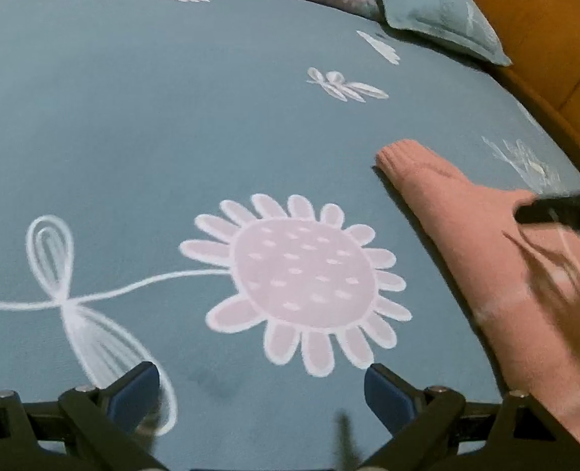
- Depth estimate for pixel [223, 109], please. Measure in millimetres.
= 318
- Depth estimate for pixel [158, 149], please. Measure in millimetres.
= 258
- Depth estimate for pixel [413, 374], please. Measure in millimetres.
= 206
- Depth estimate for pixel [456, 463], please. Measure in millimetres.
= 57
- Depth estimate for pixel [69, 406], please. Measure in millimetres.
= 74
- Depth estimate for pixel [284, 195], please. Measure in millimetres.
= 270
